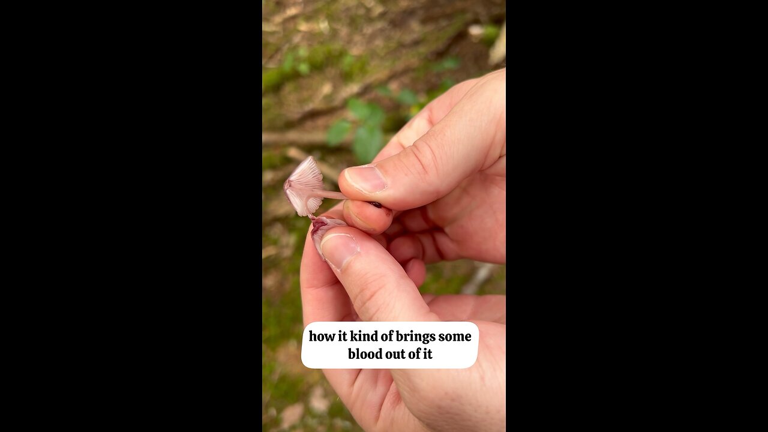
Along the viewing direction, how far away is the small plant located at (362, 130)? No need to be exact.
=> About 22 inches.
